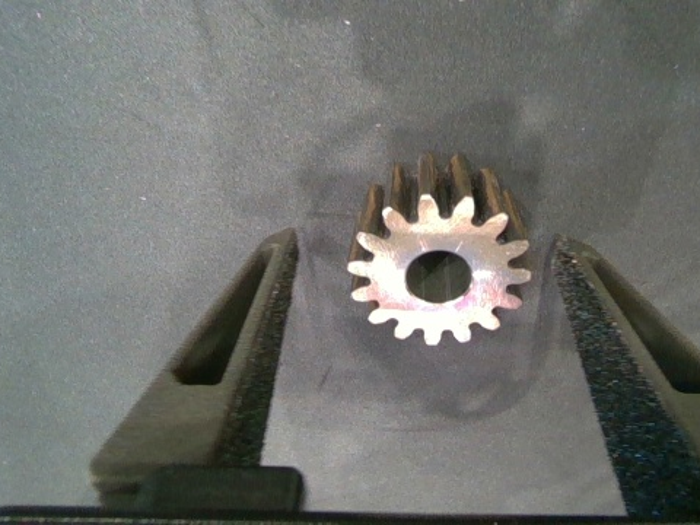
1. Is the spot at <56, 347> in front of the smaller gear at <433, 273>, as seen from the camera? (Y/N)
N
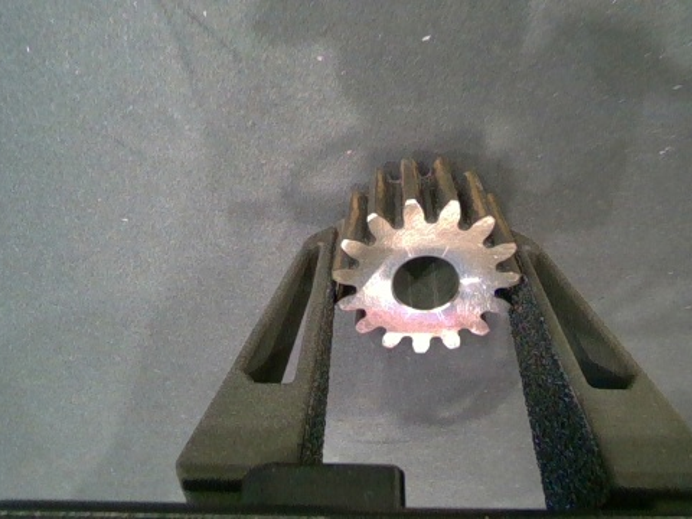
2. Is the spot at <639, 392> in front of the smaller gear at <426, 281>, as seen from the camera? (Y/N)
Y
